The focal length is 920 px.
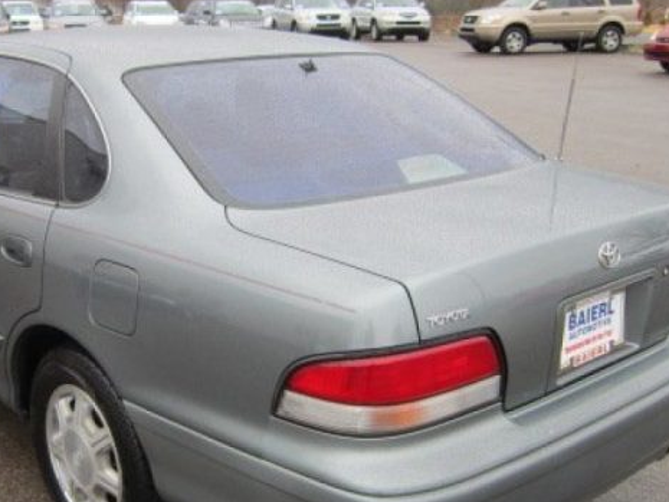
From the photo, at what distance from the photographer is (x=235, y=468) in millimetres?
2226

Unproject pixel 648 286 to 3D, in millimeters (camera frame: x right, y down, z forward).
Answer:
(879, 105, 2711)

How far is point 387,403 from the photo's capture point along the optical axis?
6.85 feet

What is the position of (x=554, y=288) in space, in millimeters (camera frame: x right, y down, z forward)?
(542, 95, 2360)

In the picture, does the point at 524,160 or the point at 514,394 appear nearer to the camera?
the point at 514,394

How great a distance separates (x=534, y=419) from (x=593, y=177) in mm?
1091

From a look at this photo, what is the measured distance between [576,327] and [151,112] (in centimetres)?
135

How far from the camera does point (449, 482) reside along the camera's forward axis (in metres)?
2.10

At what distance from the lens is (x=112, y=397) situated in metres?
2.55

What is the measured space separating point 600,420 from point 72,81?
1894mm

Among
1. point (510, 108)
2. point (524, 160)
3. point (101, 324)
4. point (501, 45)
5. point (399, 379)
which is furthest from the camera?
point (501, 45)

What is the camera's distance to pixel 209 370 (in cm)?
226

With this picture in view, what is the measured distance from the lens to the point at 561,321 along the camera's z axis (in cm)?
240

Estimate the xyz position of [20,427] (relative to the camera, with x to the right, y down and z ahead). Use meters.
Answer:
(-1.31, 0.74, 3.72)

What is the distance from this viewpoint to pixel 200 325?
2276mm

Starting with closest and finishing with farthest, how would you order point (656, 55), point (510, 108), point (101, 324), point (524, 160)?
1. point (101, 324)
2. point (524, 160)
3. point (510, 108)
4. point (656, 55)

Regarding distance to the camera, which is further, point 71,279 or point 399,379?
point 71,279

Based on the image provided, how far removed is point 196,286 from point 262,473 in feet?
1.62

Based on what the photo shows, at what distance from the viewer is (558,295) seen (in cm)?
238

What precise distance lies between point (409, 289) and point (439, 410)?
0.30 m

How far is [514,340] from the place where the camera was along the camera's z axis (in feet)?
7.48

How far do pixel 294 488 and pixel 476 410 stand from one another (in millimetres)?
480

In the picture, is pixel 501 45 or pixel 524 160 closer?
pixel 524 160
